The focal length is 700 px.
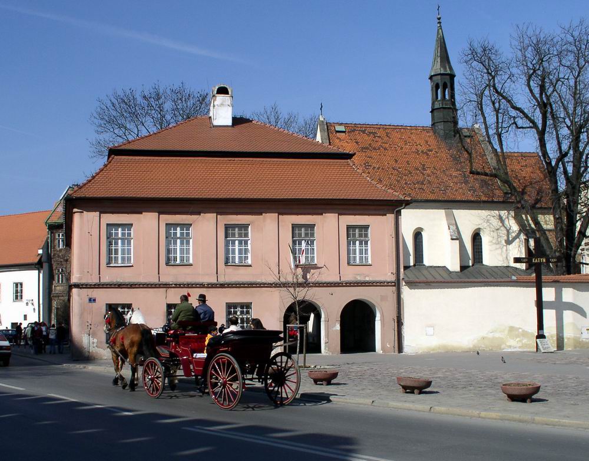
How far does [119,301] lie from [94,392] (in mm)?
13739

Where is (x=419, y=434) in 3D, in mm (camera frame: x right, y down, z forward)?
(1848, 3032, 10391)

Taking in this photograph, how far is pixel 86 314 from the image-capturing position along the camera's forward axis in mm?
28844

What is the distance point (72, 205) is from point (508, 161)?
27.4 m

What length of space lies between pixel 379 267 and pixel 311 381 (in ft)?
43.8

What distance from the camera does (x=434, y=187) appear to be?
39.7 metres

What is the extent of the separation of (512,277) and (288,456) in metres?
28.0

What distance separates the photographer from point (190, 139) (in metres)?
32.9

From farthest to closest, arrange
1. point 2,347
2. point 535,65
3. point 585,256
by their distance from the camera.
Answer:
point 585,256, point 535,65, point 2,347

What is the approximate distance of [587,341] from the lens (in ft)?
98.2

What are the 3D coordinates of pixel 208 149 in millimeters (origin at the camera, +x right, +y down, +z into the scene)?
(-3902, -3649, 31672)

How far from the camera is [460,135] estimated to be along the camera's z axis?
3759 cm

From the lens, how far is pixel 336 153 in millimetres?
32688

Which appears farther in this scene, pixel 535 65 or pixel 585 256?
pixel 585 256

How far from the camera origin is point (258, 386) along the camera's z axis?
17188mm

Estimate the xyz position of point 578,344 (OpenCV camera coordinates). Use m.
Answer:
(12.11, 4.84, 29.84)

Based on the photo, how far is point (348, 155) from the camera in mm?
32906

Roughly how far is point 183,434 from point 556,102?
3204cm

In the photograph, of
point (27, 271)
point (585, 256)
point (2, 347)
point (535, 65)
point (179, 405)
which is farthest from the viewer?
point (27, 271)

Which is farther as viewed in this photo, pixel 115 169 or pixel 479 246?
pixel 479 246

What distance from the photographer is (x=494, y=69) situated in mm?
37375

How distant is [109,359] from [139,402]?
1553 centimetres
